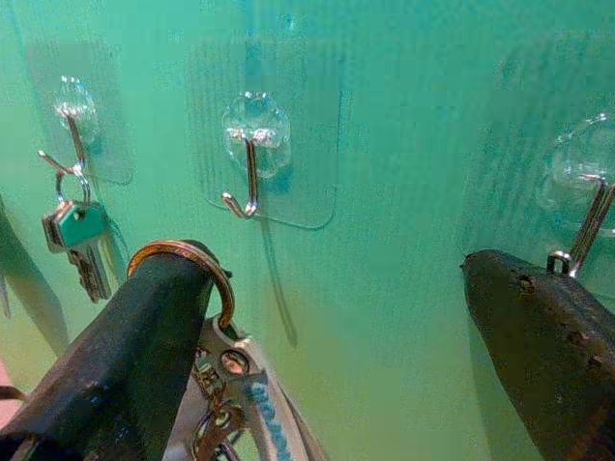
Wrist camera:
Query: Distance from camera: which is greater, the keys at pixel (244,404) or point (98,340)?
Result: the keys at pixel (244,404)
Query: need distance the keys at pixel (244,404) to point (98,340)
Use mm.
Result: 50 millimeters
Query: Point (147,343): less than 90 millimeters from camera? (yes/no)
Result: yes
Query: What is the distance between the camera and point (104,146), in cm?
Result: 16.3 centimeters
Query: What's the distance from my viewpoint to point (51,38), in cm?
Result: 15.2 centimeters
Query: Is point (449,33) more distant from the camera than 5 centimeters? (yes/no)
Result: yes
